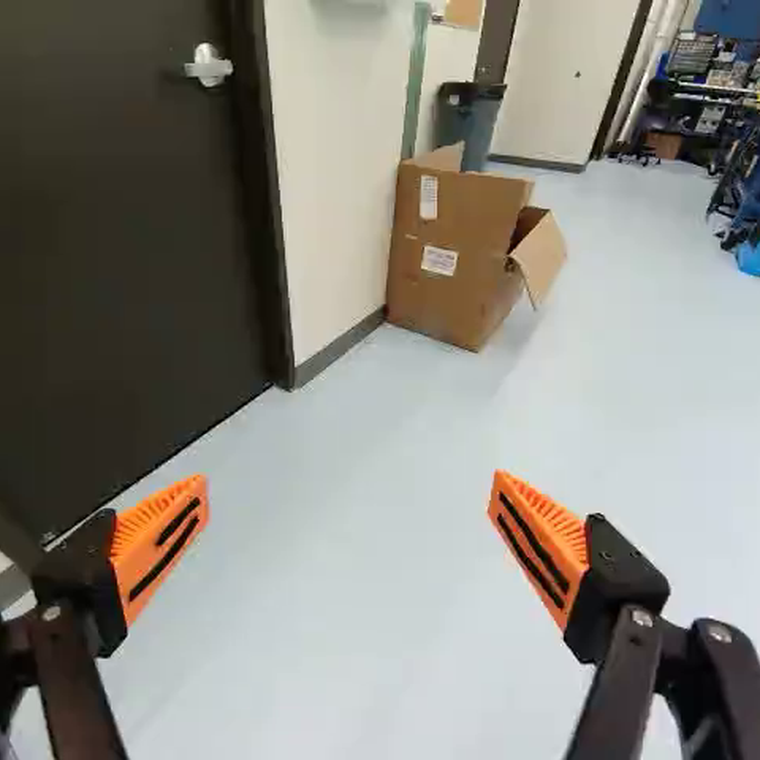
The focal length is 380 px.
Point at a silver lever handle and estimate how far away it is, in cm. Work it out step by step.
Location: (211, 67)
Edges: (193, 57), (225, 77)
Size in the image = √((225 - 193)² + (77 - 57)²) = 38 px
Real size ≈ 8.1 cm
Depth = focal length × real size / size in the image = 380 × 8.1 / 38 = 81.0 cm
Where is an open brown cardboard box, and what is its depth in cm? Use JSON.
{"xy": [453, 262], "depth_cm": 151.9}
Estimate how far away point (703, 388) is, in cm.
153.3
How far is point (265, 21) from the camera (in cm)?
83.2
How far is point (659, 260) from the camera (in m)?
2.58
